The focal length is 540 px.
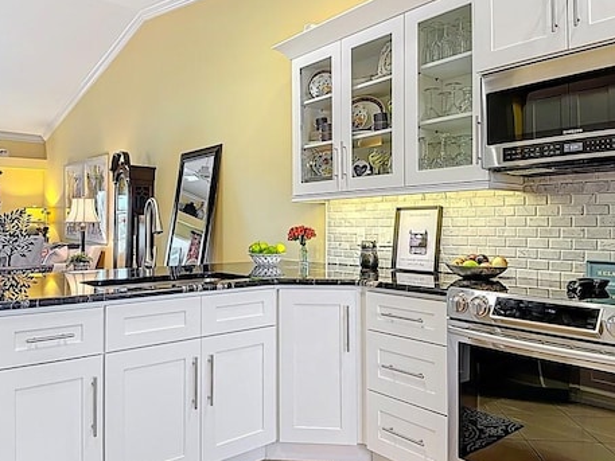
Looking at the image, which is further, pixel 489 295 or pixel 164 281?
pixel 164 281

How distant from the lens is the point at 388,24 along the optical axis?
285 cm

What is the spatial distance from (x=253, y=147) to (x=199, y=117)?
3.05ft

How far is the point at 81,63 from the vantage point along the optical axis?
6797 millimetres

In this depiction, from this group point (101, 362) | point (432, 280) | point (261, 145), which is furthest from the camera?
point (261, 145)

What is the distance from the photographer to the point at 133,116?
602 cm

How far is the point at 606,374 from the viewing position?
1768 mm

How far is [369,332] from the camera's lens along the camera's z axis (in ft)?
8.67

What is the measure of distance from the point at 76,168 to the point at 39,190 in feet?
7.23

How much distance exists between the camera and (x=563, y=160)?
2116 millimetres

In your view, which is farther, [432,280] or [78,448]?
[432,280]

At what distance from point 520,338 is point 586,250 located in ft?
2.37

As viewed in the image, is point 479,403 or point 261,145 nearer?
point 479,403

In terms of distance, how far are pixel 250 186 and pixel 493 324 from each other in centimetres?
255

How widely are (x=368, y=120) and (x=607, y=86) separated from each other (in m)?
1.28

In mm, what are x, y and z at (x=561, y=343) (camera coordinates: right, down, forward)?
(855, 379, 1855)

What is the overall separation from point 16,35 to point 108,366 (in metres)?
5.50

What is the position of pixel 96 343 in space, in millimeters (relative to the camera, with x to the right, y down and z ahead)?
(-830, 443, 2108)

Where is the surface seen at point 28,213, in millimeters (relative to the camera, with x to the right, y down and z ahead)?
(-4711, -298, 8970)

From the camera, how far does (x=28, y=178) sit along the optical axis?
30.8 ft

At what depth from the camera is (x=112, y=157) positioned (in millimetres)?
6330

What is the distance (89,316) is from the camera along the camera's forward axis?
6.86 feet

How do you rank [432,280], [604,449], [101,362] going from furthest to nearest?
[432,280], [101,362], [604,449]
